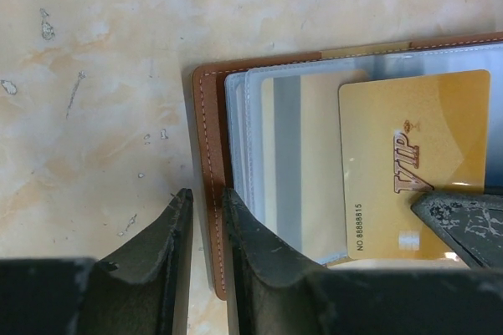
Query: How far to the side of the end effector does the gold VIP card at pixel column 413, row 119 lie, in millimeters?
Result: 85 millimetres to the right
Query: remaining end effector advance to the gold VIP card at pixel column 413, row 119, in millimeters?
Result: 23 millimetres
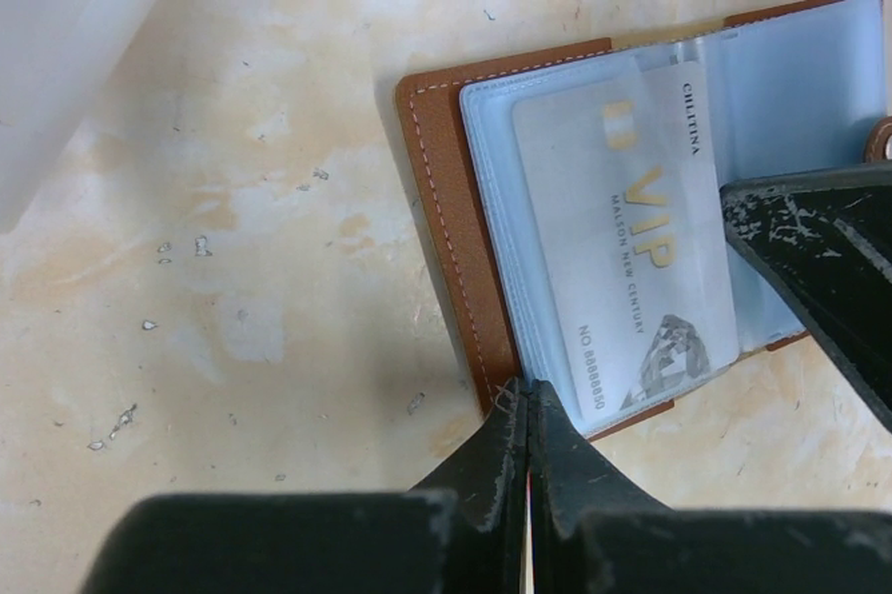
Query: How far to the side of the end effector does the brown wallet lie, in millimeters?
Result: 23 millimetres to the left
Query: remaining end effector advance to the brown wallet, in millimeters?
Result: 41 millimetres
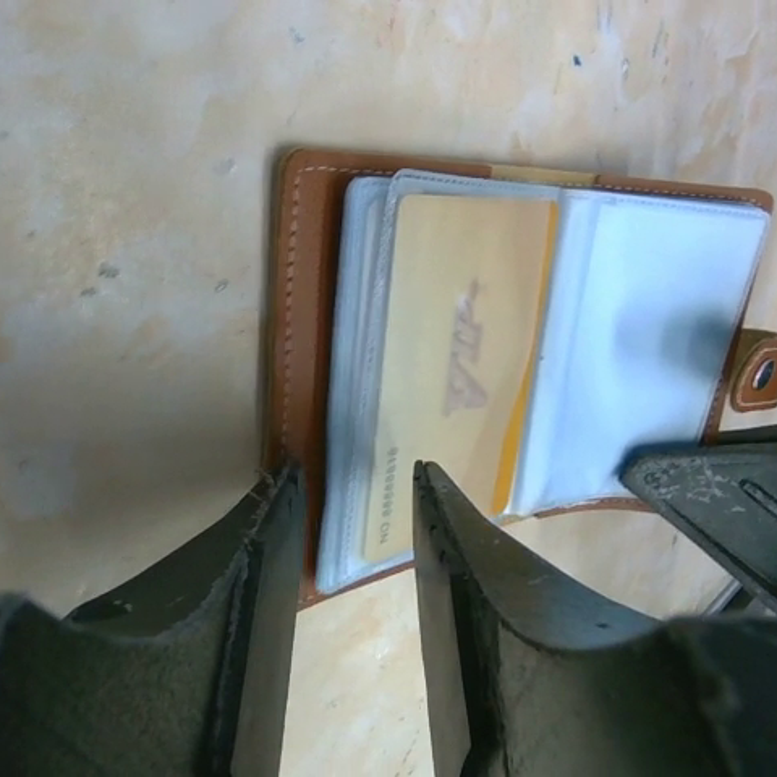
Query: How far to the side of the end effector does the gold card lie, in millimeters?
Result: 27 millimetres to the right
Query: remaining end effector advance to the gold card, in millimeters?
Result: 47 millimetres
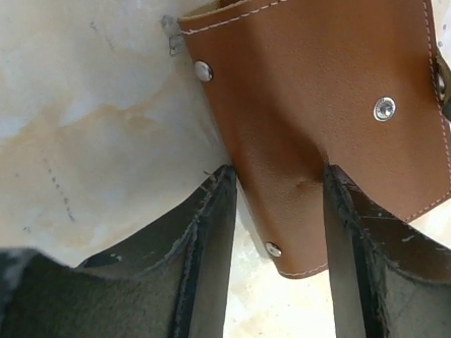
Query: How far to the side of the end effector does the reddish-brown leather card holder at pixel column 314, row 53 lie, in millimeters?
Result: 11 millimetres to the right
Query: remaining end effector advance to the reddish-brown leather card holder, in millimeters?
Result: 20 millimetres
